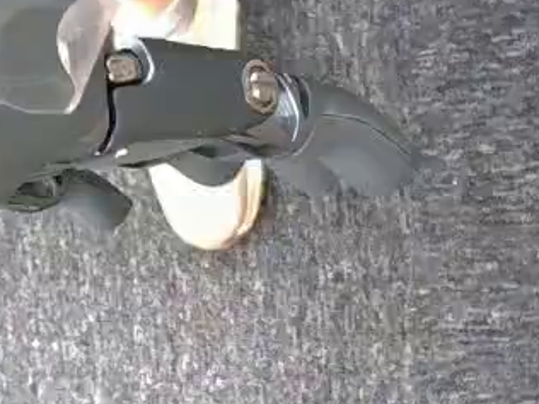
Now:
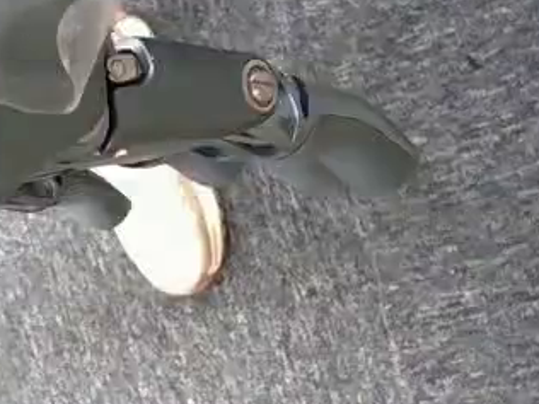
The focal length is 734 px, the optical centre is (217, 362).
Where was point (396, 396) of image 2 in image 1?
[398, 399]
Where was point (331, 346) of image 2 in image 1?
[345, 335]
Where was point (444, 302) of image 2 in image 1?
[470, 318]
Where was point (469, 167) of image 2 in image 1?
[531, 190]
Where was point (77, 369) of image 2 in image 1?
[71, 298]
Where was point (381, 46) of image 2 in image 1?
[473, 41]
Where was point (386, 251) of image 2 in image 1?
[425, 253]
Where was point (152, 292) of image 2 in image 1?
[171, 237]
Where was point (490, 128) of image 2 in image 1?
out of view
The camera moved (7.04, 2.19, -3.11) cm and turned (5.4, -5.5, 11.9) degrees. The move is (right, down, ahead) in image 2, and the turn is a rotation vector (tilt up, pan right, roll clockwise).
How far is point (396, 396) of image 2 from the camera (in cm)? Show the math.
In image 1: (398, 399)
Lens distortion: small
Corrected for the turn = (398, 399) rotated by (-5.4, 5.5, -11.9) degrees = (487, 423)
Shift in x = 487 - 396 = 91 px
Pixels from centre = 487 - 217 = 270 px
Depth = (focal length × move right - pixels from centre × move ahead) / shift = (734 × 7.04 - 270 × (-3.11)) / 91 = (5167.36 - (-839.7)) / 91 = 6007.06 / 91 = 66.0 cm
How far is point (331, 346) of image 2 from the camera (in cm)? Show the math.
In image 1: (345, 335)
Lens distortion: small
Corrected for the turn = (345, 335) rotated by (-5.4, 5.5, -11.9) degrees = (417, 370)
Shift in x = 417 - 331 = 86 px
Pixels from centre = 417 - 217 = 200 px
Depth = (focal length × move right - pixels from centre × move ahead) / shift = (734 × 7.04 - 200 × (-3.11)) / 86 = (5167.36 - (-622)) / 86 = 5789.36 / 86 = 67.3 cm
